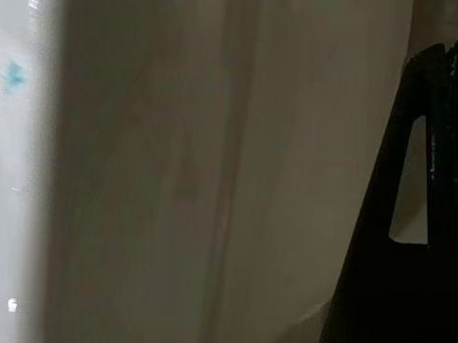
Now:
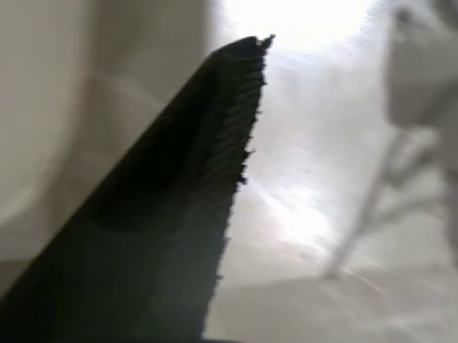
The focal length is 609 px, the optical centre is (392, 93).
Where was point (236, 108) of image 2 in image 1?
on the gripper
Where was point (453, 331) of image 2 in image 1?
out of view
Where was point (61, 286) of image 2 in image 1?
on the gripper
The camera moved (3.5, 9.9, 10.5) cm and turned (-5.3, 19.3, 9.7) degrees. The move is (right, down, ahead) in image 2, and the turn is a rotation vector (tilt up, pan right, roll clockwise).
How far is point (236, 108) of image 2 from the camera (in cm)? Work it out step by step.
Match in image 1: it moves with the camera, so can't triangulate
Depth ≈ 10.3 cm
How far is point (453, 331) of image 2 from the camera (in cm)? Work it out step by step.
Match in image 1: out of view, so can't triangulate
Depth ≈ 47.1 cm
